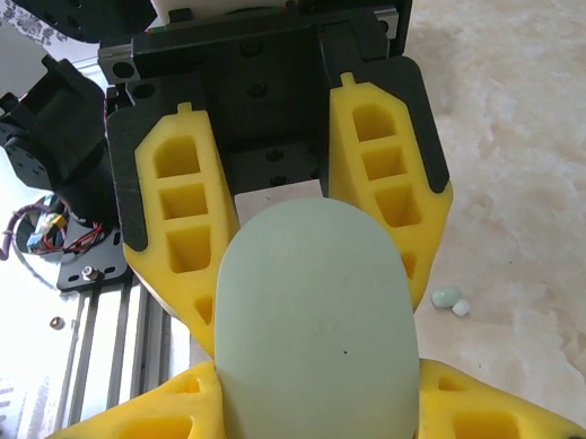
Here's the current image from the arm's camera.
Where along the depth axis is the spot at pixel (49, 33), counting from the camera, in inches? about 24.8 in
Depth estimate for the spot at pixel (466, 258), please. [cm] about 34.6 cm
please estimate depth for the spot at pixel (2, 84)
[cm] about 32.2 cm
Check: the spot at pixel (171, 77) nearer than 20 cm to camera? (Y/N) Y
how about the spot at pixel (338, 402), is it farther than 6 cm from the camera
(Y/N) Y
